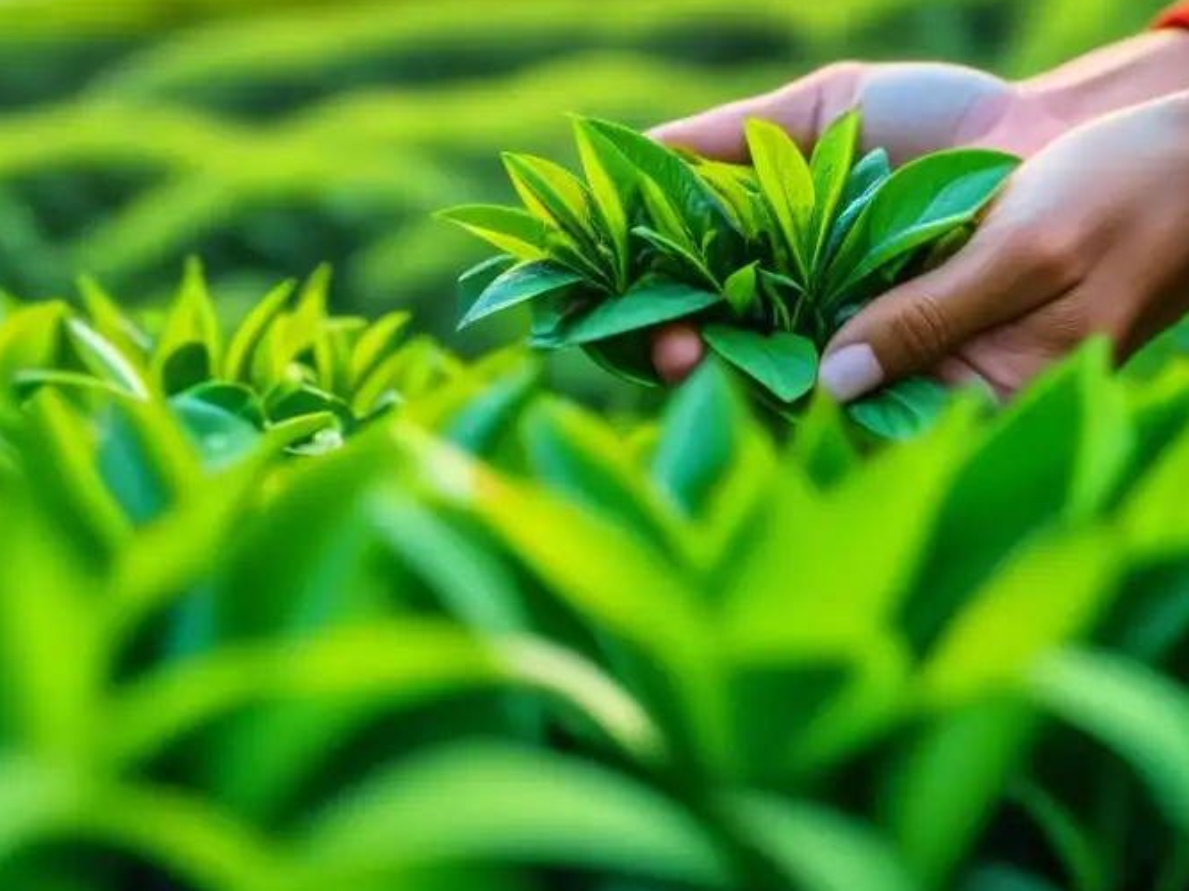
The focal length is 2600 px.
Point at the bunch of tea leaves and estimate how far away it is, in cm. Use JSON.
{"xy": [724, 250], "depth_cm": 76.6}
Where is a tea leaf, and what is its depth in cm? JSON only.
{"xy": [514, 818], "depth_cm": 48.2}
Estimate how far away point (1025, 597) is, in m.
0.527
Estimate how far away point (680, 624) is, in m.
0.525
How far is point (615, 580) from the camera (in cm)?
53.2
